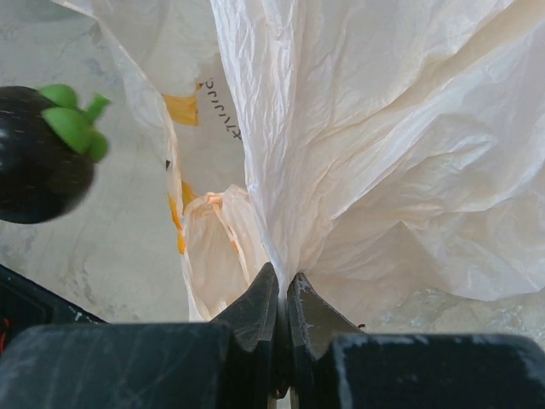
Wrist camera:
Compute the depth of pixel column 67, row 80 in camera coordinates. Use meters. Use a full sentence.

The z-distance from the camera to pixel column 67, row 80 is 0.446 m.

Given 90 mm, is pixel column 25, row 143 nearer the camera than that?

No.

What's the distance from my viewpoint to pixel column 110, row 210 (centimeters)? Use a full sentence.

The estimated depth of pixel column 110, row 210 from the camera is 39.3 cm.

